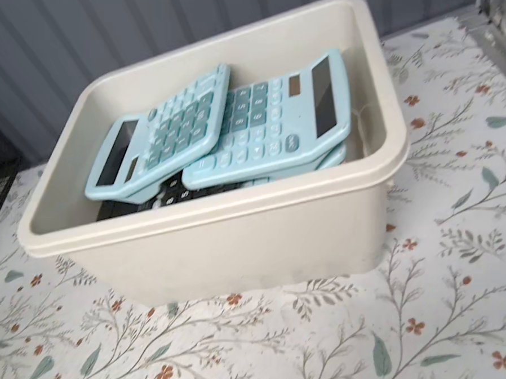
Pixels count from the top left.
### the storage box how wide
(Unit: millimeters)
282 mm, roughly.

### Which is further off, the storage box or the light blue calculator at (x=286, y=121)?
The light blue calculator, it's more distant.

